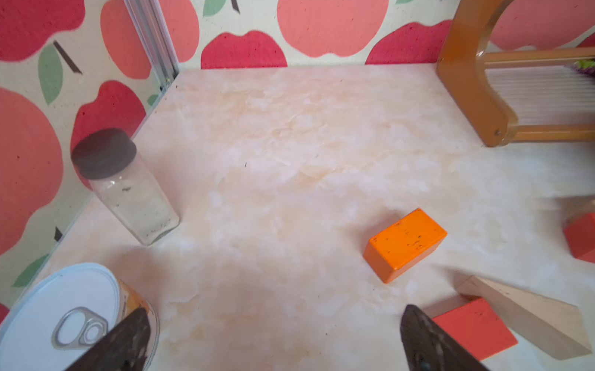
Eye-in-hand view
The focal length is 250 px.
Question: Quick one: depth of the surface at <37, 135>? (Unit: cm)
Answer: 26.2 cm.

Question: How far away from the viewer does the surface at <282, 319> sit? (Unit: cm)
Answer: 20.5 cm.

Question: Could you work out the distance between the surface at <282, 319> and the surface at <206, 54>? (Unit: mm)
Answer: 484 mm.

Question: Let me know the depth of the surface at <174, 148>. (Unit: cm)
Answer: 33.1 cm.

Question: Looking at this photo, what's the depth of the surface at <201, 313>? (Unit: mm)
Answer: 206 mm.

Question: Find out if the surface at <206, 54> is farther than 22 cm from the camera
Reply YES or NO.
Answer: YES.

